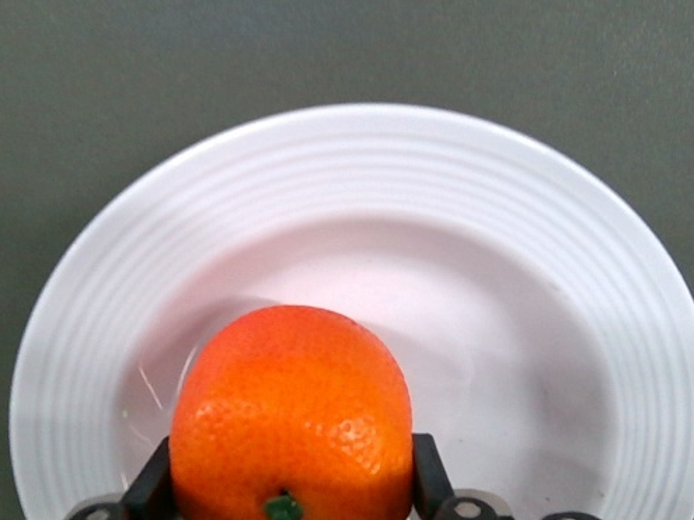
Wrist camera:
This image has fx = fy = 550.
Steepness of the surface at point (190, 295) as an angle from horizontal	38 deg
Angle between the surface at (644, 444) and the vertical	79 deg
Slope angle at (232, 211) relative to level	11 deg
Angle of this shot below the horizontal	77 deg
